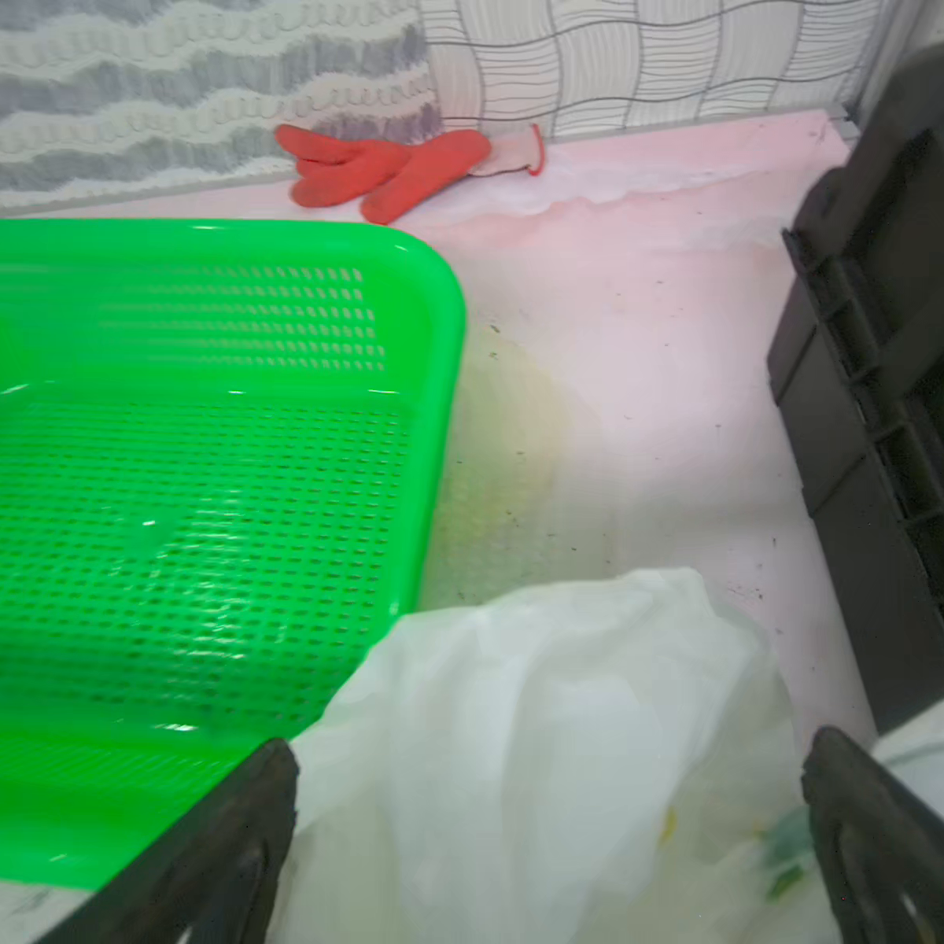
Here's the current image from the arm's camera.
- I need to center on the green basket seen at x=123, y=421. Shift left or right? Answer in a sentence.
- With the gripper as reference, the green basket seen at x=123, y=421 sits to the left.
- How far must I push the gripper forward so the fingertips line up with the green basket seen at x=123, y=421? Answer in a sentence.
- The forward distance from the fingertips along the tool axis to the green basket seen at x=123, y=421 is 0.258 m.
